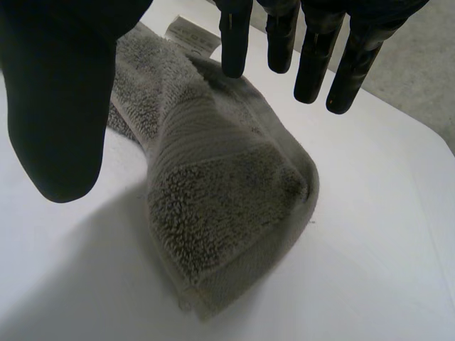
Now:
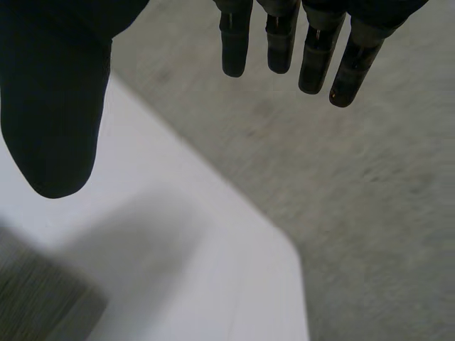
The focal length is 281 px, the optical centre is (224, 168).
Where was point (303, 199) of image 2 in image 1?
[442, 83]
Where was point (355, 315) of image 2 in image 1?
out of view
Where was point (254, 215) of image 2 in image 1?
[391, 109]
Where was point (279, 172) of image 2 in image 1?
[411, 62]
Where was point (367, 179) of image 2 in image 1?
out of view
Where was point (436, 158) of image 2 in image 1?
out of view
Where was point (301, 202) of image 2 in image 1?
[439, 86]
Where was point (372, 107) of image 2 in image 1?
out of view
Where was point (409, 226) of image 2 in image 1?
out of view
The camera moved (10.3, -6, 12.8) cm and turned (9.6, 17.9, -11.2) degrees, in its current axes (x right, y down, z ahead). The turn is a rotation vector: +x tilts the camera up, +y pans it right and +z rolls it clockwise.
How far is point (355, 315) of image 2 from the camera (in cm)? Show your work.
Match in image 1: out of view, so can't triangulate
Depth by eye ≈ 61.3 cm
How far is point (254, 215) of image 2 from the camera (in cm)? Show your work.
Match in image 1: (391, 109)
Lens distortion: small
With the camera's turn undone = (391, 109) rotated by (-9.6, -17.9, 11.2) degrees = (290, 182)
Shift in x = 290 - 254 = 36 px
Pixels from centre = 290 - 224 = 66 px
Depth = (focal length * move right - pixels from centre * move ahead) / shift = (281 * 10.3 - 66 * 12.8) / 36 = (2894.3 - 844.8) / 36 = 2049.5 / 36 = 56.9 cm
